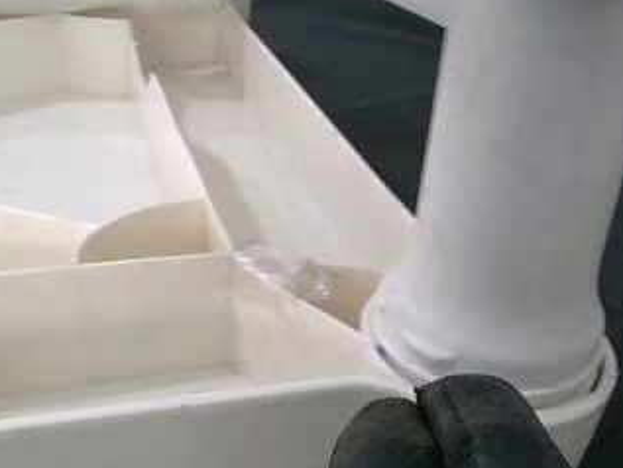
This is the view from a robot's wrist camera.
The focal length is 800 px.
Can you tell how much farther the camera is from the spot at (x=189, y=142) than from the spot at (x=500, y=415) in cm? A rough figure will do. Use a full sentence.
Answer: Compared with the spot at (x=500, y=415), the spot at (x=189, y=142) is farther from the lens by 28 centimeters.
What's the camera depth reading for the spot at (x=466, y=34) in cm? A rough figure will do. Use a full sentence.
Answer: From the look of it, the spot at (x=466, y=34) is 14 centimeters from the camera.
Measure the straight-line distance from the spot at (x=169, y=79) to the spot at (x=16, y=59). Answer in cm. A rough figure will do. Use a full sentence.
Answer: From the spot at (x=169, y=79) to the spot at (x=16, y=59) it is 7 centimeters.
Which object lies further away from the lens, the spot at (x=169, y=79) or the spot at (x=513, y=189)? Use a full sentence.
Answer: Between the spot at (x=169, y=79) and the spot at (x=513, y=189), the object deeper in the scene is the spot at (x=169, y=79).
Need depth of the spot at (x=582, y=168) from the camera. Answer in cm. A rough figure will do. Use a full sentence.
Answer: In this image, the depth of the spot at (x=582, y=168) is roughly 15 centimeters.
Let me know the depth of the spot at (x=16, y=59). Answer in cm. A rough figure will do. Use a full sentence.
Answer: From the lens, the spot at (x=16, y=59) is about 37 centimeters away.
